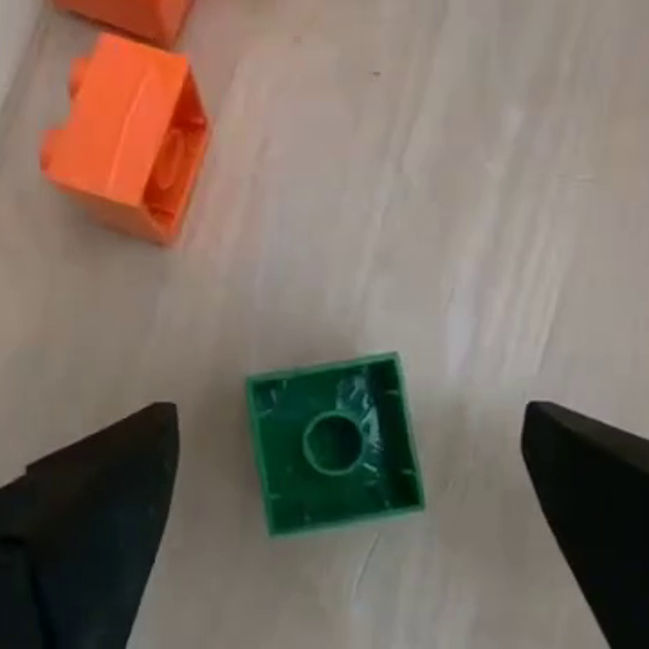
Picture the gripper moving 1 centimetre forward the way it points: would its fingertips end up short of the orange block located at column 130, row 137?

yes

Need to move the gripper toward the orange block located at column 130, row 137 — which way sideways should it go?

left

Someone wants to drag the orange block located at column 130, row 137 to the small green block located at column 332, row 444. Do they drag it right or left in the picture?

right

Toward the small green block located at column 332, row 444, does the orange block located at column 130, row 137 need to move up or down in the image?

down

